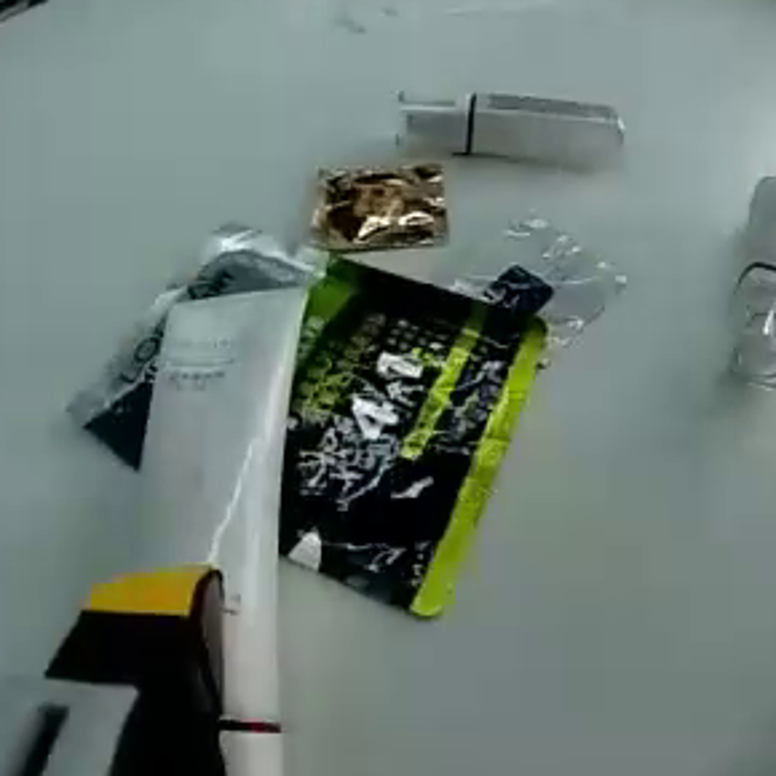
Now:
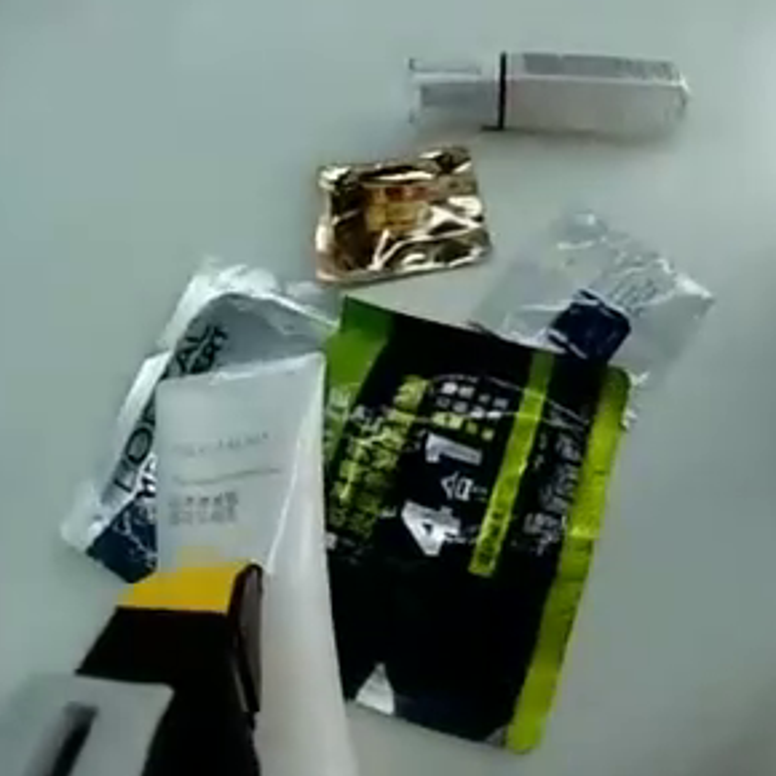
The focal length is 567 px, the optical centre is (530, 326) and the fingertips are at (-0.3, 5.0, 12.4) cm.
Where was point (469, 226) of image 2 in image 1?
[434, 218]
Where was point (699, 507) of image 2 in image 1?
[601, 431]
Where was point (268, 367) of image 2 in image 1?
[262, 294]
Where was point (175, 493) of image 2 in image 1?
[173, 371]
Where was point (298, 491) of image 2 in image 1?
[271, 381]
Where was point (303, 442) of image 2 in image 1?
[281, 348]
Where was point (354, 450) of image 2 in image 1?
[322, 359]
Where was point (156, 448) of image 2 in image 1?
[162, 347]
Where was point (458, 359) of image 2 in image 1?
[412, 304]
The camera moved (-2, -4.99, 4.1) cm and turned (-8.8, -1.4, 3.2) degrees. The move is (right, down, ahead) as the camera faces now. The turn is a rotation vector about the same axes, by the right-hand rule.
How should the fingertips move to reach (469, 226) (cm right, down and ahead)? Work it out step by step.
Match in image 1: (434, 218)
Lens distortion: small
With the camera's turn undone = (434, 218) rotated by (8.8, 1.4, -3.2) degrees = (436, 130)
Parallax in y = 130 - 226 = -96 px
Pixels from centre = 130 - 326 = -196 px
Depth = (focal length · move down - pixels from centre · move ahead) / parallax = (567 · (-4.99) - (-196) · 4.1) / (-96) = (-2829.33 - (-803.6)) / (-96) = -2025.73 / (-96) = 21.1 cm
Right of the camera = (x - centre x) · depth / focal length = (469 - 530) · 21.1 / 567 = -2.3 cm
Down from the camera = (y - centre y) · depth / focal length = (226 - 326) · 21.1 / 567 = -3.7 cm
Offset = (right, down, depth) - fingertips = (-2.3, -3.7, 21.1) - (-0.3, 5.0, 12.4) = (-2.0, -8.7, 8.7) cm
If I closed now, would that point be between the fingertips? no
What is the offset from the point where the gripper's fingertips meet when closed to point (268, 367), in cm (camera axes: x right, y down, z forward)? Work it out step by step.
Match in image 1: (262, 294)
Lens distortion: significant, but it mostly cancels in the depth
With the camera's turn undone = (262, 294) rotated by (8.8, 1.4, -3.2) degrees = (270, 221)
Parallax in y = 221 - 367 = -146 px
Pixels from centre = 221 - 326 = -105 px
Depth = (focal length · move down - pixels from centre · move ahead) / parallax = (567 · (-4.99) - (-105) · 4.1) / (-146) = (-2829.33 - (-430.5)) / (-146) = -2398.83 / (-146) = 16.4 cm
Right of the camera ≈ -8.2 cm
Down from the camera ≈ 1.3 cm
Offset = (right, down, depth) - fingertips = (-8.2, 1.3, 16.4) - (-0.3, 5.0, 12.4) = (-7.9, -3.7, 4.0) cm
If I closed now, would that point be between the fingertips? no
